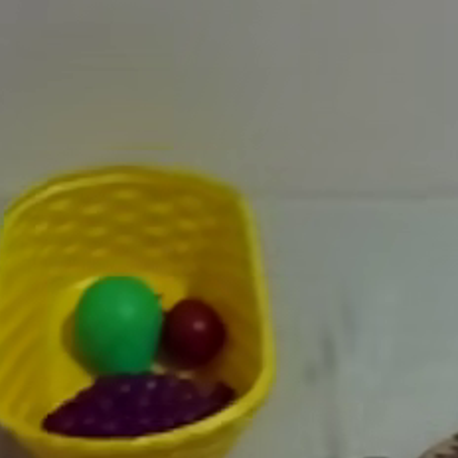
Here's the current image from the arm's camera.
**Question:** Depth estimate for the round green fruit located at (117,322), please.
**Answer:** 55.5 cm

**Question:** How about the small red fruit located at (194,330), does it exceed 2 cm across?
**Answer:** Yep

